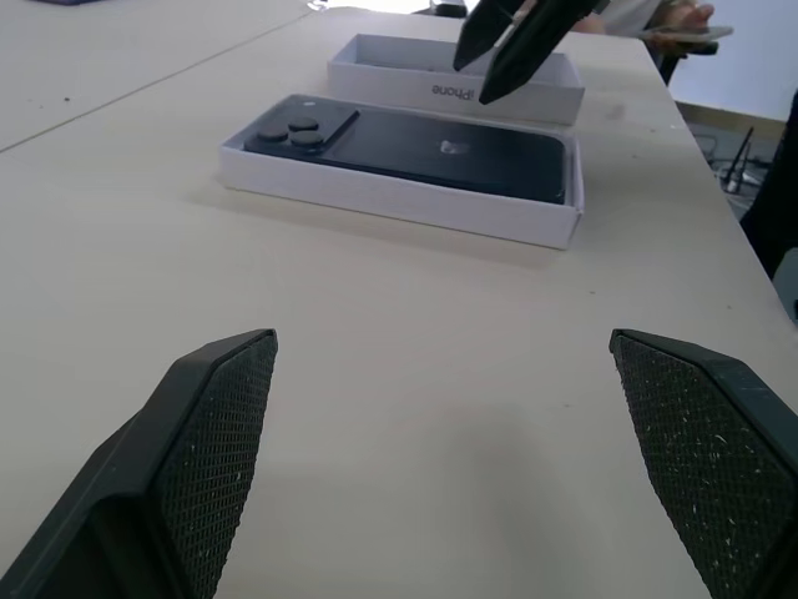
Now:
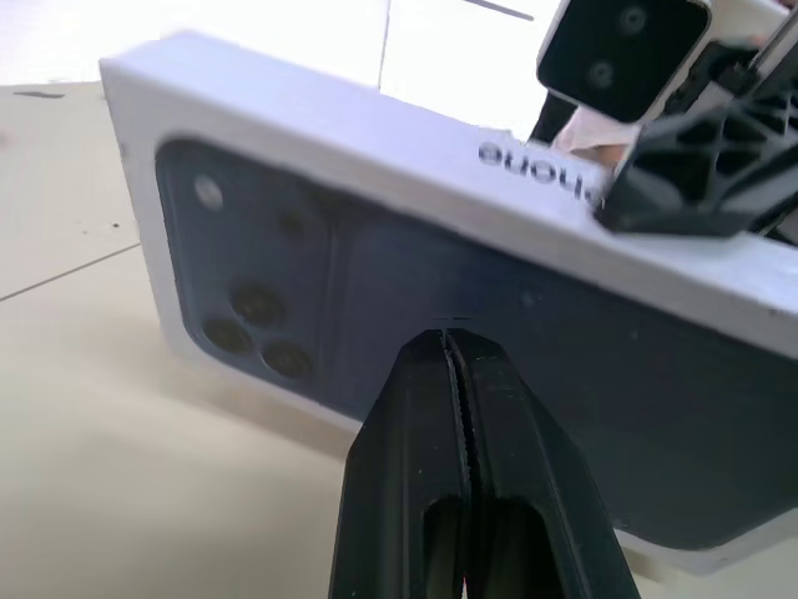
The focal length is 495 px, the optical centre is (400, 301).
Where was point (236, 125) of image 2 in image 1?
out of view
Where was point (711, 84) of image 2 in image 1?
out of view
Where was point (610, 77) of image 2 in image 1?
out of view
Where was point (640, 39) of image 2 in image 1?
out of view
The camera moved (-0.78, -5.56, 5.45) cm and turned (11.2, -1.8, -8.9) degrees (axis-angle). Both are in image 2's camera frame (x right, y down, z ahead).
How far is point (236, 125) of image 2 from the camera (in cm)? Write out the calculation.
In image 1: out of view, so can't triangulate
Depth ≈ 8.8 cm
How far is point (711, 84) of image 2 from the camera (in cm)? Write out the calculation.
In image 1: out of view, so can't triangulate
Depth ≈ 14.4 cm
